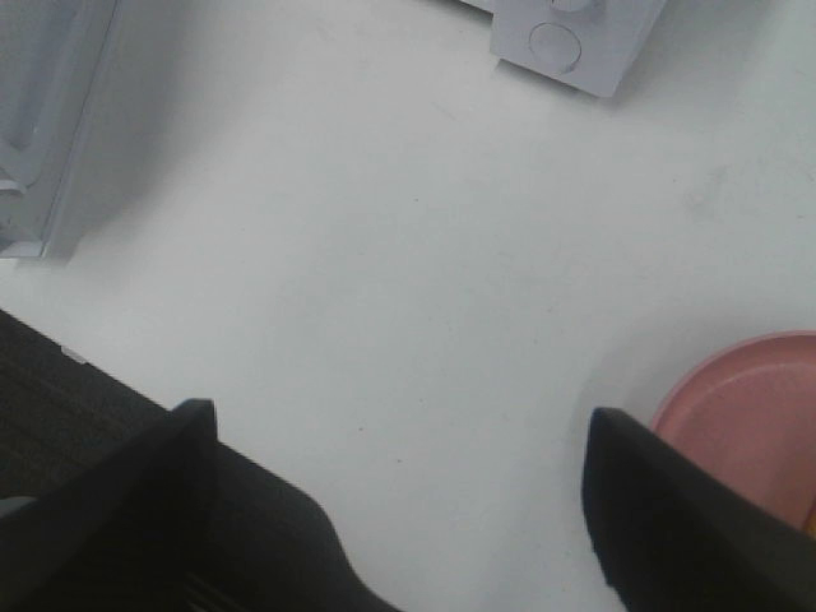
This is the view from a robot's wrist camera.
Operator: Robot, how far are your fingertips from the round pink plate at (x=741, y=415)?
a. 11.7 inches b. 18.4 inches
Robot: a
